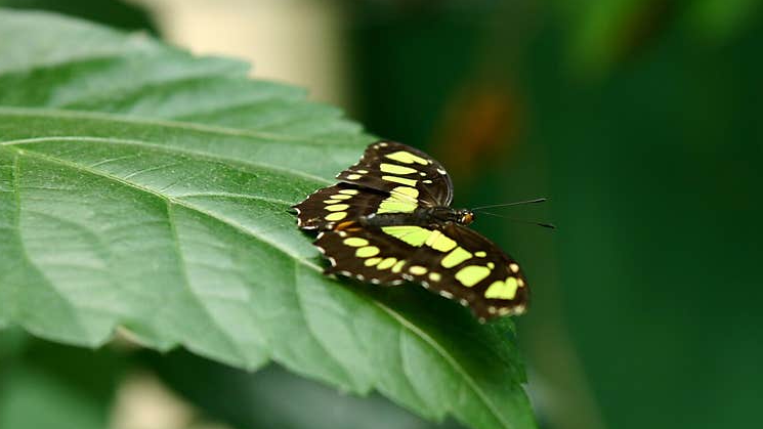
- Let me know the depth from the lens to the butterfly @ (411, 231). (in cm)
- 39 cm
